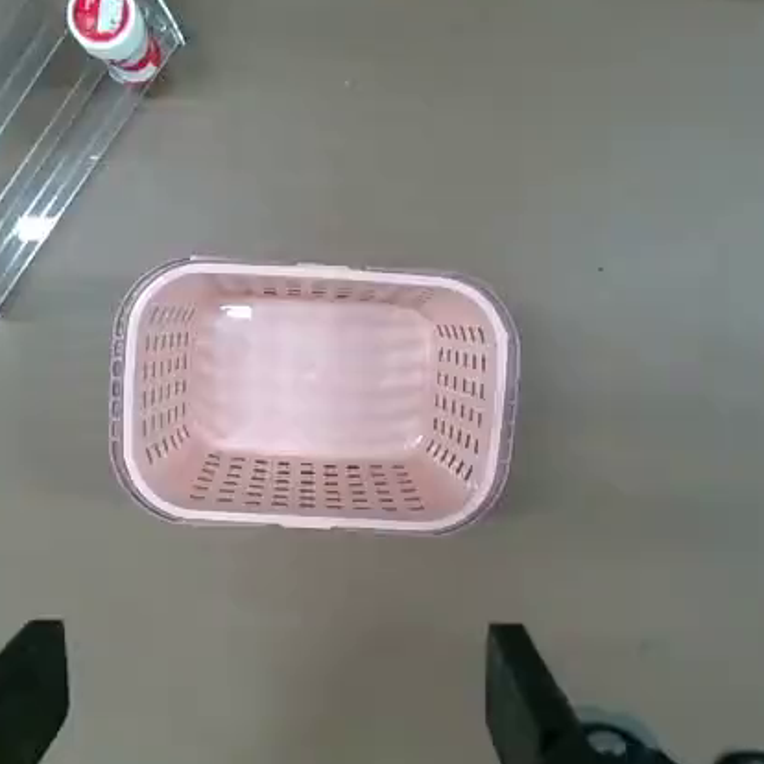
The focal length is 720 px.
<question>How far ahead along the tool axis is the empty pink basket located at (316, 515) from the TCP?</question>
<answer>~390 millimetres.</answer>
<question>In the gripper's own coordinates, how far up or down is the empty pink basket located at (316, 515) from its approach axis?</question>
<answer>88 millimetres down.</answer>
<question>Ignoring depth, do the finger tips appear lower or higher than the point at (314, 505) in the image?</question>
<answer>Lower.</answer>
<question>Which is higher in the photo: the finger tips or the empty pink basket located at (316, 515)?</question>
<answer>The empty pink basket located at (316, 515).</answer>
